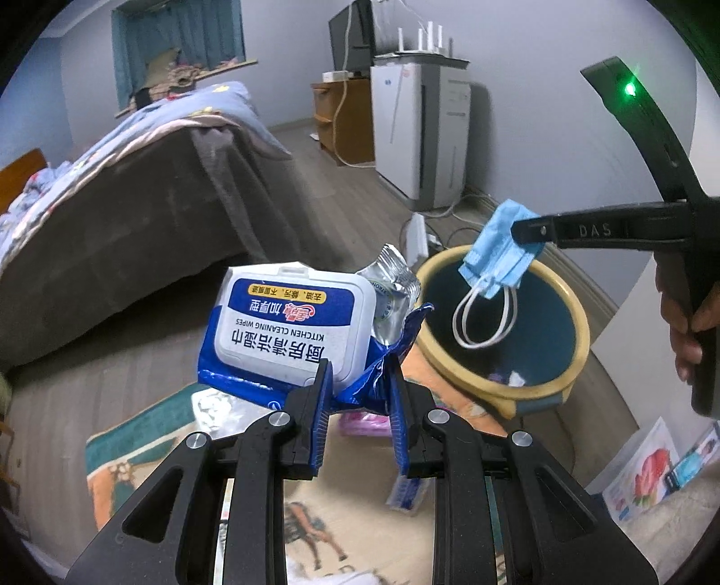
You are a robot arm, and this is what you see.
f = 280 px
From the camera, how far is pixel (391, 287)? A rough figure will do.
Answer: Pixel (391, 287) sits about 146 mm away.
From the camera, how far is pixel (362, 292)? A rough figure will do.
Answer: Pixel (362, 292) sits about 140 mm away.
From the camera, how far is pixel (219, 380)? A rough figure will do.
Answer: Pixel (219, 380) sits about 137 mm away.
